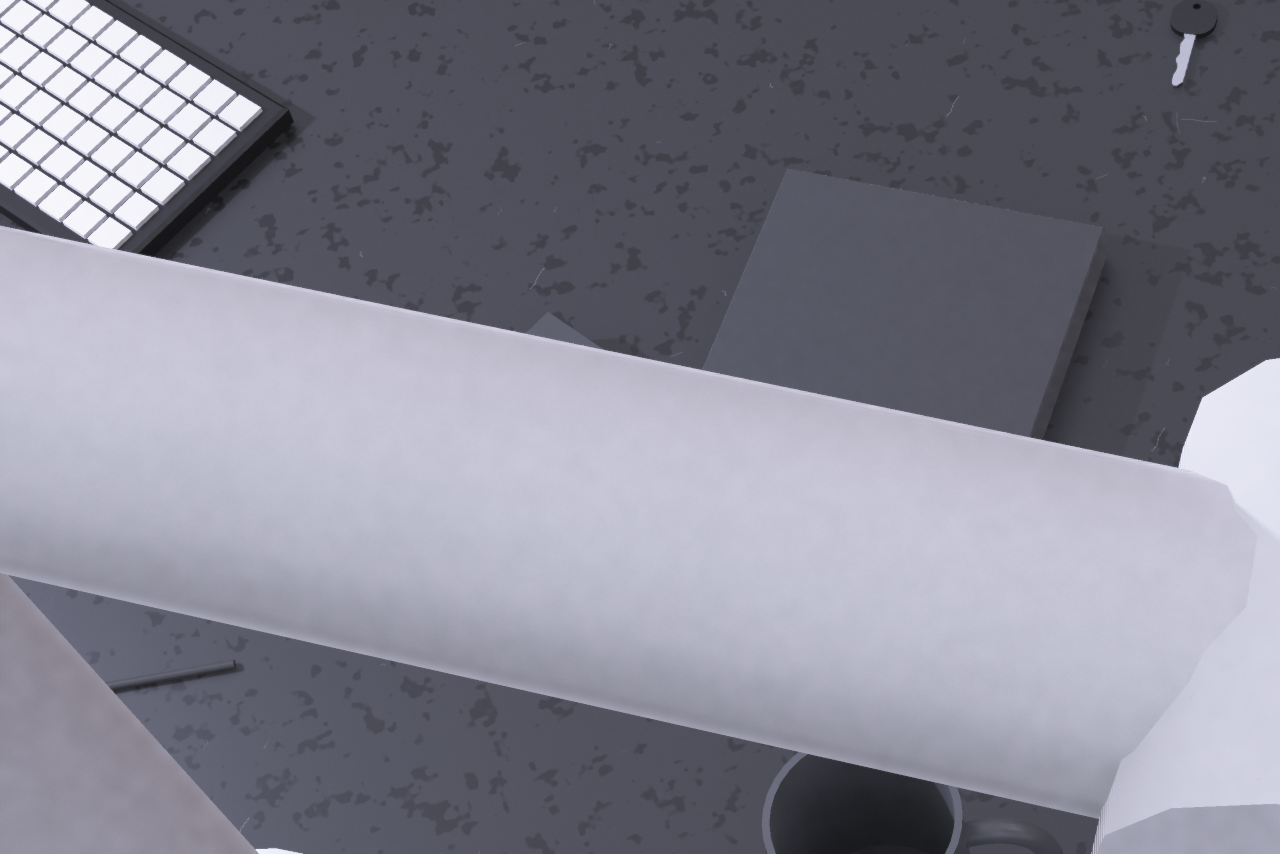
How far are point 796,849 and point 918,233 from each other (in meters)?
0.332

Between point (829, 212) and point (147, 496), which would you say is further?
point (829, 212)

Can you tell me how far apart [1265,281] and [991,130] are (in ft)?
0.528

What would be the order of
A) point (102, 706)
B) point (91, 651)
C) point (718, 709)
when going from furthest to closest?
point (91, 651), point (102, 706), point (718, 709)

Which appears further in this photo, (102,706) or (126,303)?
(102,706)

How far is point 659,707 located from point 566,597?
3.6 cm

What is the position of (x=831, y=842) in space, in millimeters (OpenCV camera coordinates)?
(79, 172, 1232)

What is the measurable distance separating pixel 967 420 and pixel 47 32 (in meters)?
0.561

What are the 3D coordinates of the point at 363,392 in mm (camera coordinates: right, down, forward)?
(-60, -7, 646)

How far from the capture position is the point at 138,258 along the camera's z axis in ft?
2.239

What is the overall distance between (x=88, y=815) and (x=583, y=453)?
0.955 ft

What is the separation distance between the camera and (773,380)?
53.76 inches

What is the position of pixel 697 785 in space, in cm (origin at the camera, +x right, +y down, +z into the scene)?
(2.5, 15.5, 128.2)

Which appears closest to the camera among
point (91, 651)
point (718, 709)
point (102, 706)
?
point (718, 709)

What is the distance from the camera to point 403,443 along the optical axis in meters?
0.640

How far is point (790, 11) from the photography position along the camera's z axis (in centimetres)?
152.2

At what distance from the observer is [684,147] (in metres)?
1.483

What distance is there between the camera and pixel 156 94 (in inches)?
60.80

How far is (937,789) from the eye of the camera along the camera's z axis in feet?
3.854

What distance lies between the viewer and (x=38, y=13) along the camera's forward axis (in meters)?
1.588

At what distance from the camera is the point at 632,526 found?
0.632 metres

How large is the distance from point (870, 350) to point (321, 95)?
1.155 ft
